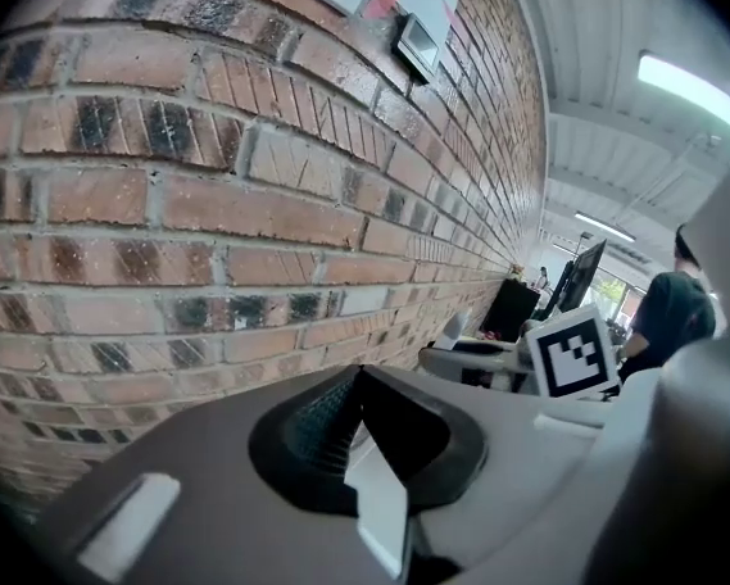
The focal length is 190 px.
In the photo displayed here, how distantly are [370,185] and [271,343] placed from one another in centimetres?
27.1

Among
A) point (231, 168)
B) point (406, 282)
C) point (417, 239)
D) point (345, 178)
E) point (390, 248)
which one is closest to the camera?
point (231, 168)

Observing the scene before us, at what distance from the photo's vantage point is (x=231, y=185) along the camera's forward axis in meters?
0.14

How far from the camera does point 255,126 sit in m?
0.13

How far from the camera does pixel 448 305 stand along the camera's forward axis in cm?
75.5

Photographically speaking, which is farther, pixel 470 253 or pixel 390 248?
pixel 470 253

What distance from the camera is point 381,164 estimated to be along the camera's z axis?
0.24 metres

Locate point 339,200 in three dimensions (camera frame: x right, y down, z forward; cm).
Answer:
(-3.3, -11.7, 23.0)

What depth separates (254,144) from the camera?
0.14 m

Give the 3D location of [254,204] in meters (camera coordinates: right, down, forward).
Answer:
(-0.113, -0.088, 0.169)

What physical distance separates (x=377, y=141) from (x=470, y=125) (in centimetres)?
30.2

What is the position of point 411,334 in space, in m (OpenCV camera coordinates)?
(0.150, 0.137, 0.620)

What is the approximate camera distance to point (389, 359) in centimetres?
60.7

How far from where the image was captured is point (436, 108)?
9.50 inches

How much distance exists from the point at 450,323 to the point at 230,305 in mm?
267

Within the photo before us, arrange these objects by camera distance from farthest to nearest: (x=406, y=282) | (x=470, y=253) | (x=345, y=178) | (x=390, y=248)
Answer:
(x=470, y=253) > (x=406, y=282) > (x=390, y=248) > (x=345, y=178)

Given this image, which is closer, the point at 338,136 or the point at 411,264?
the point at 338,136

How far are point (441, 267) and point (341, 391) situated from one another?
51.6 centimetres

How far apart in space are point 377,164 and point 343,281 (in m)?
0.18

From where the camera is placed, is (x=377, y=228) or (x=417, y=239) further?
(x=417, y=239)

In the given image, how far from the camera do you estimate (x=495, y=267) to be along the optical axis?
1146mm

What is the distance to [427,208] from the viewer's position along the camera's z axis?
358 mm

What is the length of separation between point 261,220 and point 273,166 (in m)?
0.06
